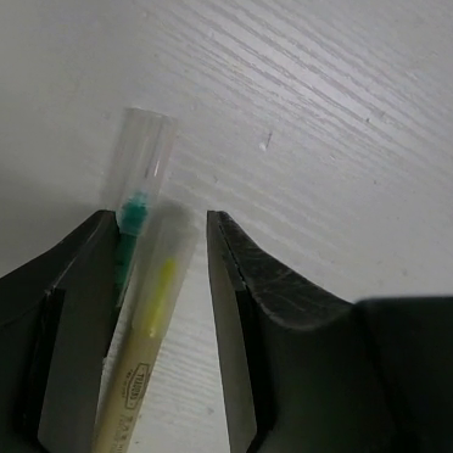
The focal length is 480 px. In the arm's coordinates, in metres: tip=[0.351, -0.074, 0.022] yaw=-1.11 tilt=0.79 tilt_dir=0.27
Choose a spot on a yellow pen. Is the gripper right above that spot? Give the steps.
Yellow pen: at (166, 270)
Where the gripper would land: (154, 210)
Error right in the image ~ 0.004 m
Error up in the image ~ -0.022 m
Image right, in the arm's axes = (cos(yaw), sin(yaw)) = (cos(-1.11), sin(-1.11)) = (0.445, -0.896)
Image up, in the arm's axes = (-sin(yaw), cos(yaw)) = (0.896, 0.445)
Move = error right * image right + error up * image up = 0.004 * (0.445, -0.896) + (-0.022) * (0.896, 0.445) = (-0.018, -0.013) m
New position = tip + move = (0.351, -0.074) + (-0.018, -0.013) = (0.333, -0.087) m
Length of the move = sqrt((-0.018)**2 + (-0.013)**2) = 0.022 m
Lined up (within 0.02 m)? 0.022 >= 0.02, so no
